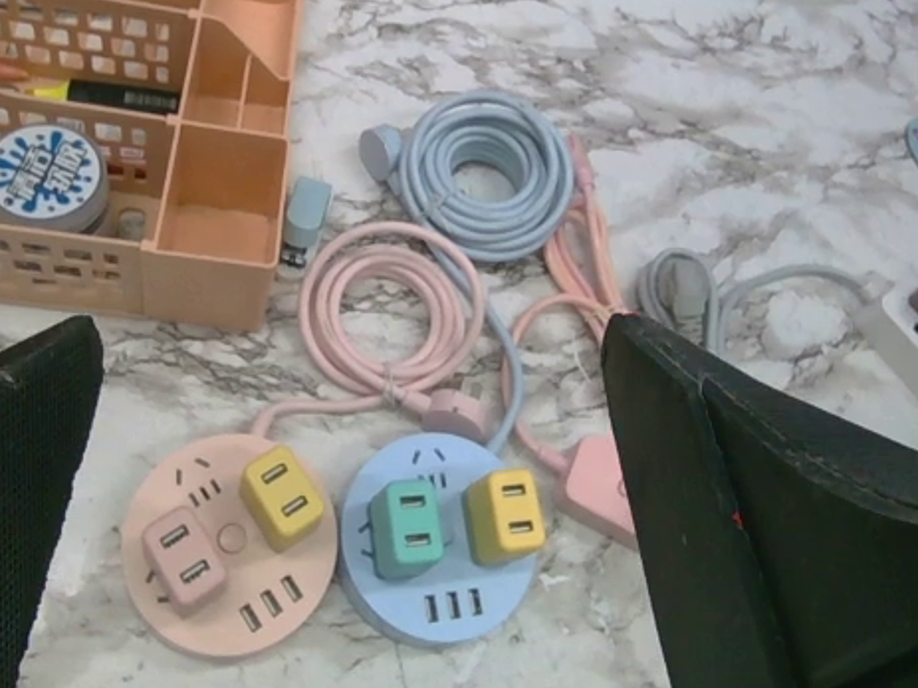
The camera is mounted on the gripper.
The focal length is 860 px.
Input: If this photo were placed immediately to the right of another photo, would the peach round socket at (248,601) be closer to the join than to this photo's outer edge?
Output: Yes.
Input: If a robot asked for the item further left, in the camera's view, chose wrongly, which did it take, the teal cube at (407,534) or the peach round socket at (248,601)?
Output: The teal cube.
